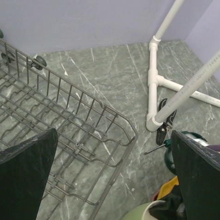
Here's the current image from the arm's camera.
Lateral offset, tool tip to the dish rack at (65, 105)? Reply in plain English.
The arm's lateral step to align the jaws with the dish rack at (65, 105) is 138 mm to the left.
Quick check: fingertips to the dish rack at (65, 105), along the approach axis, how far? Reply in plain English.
Measured along the approach axis, the fingertips are short of the dish rack at (65, 105) by 248 mm.
